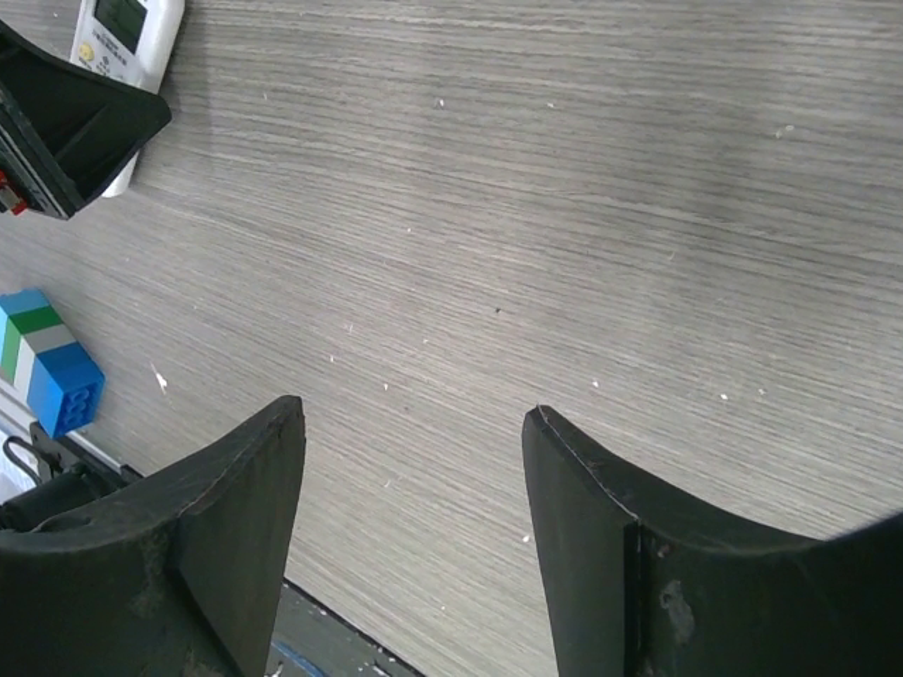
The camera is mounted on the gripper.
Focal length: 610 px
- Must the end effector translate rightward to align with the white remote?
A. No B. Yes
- A
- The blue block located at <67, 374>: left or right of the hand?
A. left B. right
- A
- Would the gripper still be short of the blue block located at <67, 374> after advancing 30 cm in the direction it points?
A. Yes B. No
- B
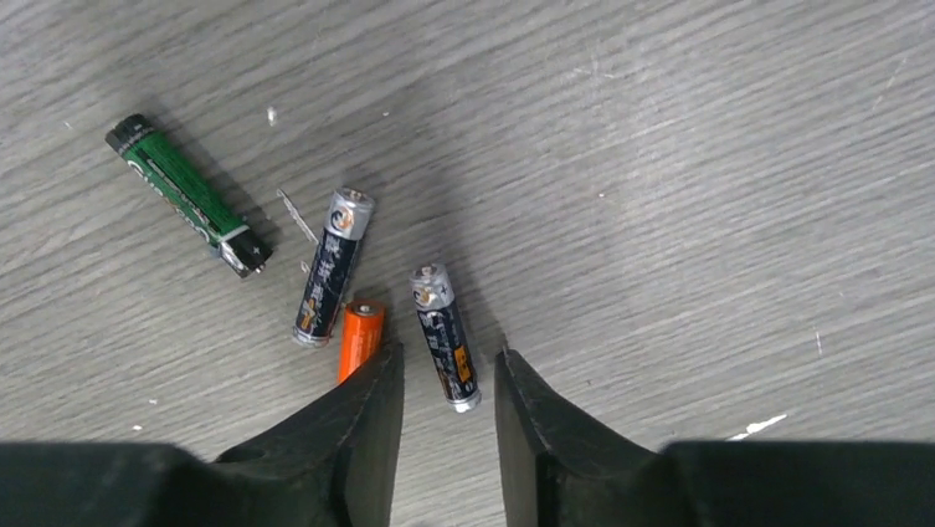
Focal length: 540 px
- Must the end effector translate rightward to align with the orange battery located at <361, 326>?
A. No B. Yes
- A
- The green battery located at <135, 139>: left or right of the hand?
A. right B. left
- B
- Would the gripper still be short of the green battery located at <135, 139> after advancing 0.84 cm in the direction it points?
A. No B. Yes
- B
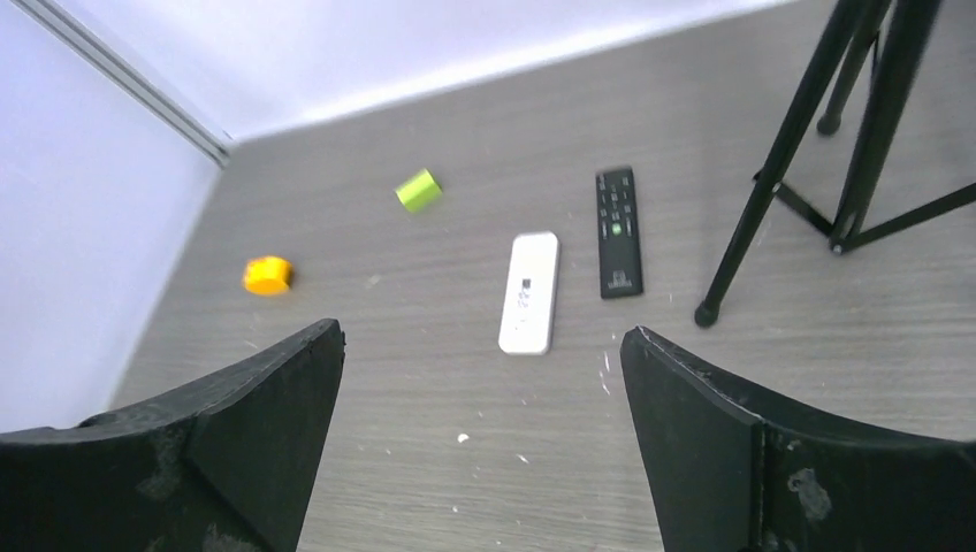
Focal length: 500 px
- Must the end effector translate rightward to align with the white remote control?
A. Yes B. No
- A
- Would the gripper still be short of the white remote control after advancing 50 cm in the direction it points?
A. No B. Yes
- A
